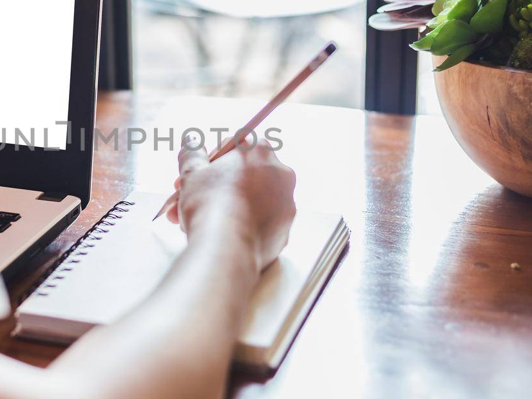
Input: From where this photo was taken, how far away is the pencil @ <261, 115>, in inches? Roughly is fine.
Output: 35 inches
